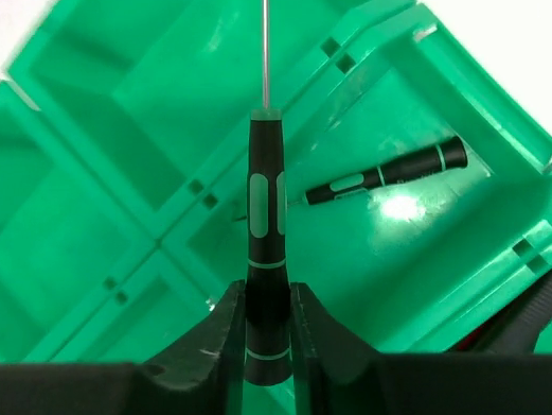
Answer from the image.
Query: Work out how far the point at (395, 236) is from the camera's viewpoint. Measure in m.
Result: 0.261
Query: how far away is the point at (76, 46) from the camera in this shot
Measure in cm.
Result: 22.3
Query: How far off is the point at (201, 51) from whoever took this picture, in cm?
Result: 27.2
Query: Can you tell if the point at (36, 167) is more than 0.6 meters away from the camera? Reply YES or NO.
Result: NO
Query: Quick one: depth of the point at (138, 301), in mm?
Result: 221
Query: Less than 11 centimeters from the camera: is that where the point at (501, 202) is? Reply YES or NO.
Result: NO
